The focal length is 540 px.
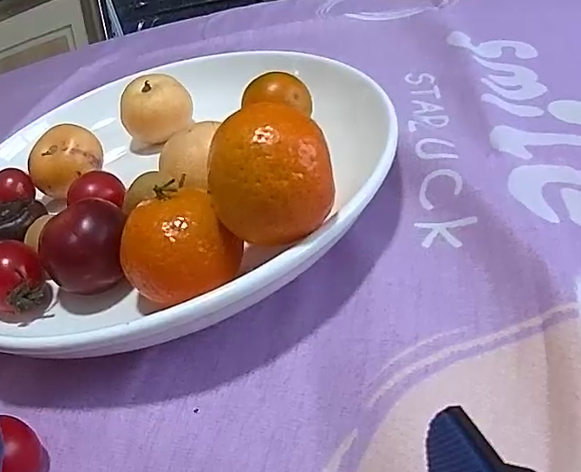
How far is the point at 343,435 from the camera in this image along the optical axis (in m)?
0.158

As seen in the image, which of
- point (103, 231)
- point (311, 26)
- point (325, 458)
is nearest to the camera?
point (325, 458)

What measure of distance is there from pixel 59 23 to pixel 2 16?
0.649 feet

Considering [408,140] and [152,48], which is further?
[152,48]

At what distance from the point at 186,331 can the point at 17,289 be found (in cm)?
8.5

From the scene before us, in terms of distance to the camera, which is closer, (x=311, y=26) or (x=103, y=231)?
(x=103, y=231)

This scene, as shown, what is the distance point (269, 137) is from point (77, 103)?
0.773ft

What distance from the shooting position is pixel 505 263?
202 mm

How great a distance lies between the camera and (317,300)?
207 millimetres

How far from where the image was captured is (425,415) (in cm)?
15.8

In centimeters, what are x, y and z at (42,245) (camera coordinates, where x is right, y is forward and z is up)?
(-10.3, 20.5, -0.3)

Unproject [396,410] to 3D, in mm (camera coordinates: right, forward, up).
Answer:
(35, 162, -55)

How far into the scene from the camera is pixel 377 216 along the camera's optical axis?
24.1 cm

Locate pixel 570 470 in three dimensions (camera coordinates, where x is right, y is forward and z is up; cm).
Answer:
(8.5, 13.1, -6.6)

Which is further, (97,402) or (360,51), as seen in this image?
(360,51)

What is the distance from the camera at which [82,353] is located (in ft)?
0.547

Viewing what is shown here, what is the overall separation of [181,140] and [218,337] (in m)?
0.104

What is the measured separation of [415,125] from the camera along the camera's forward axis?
301 mm

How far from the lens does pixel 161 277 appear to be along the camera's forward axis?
18.3 centimetres

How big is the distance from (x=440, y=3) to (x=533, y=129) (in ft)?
0.926

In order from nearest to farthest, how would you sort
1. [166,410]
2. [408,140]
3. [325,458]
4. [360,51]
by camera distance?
[325,458], [166,410], [408,140], [360,51]

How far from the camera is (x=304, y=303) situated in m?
0.207

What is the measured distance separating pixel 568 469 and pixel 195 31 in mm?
570
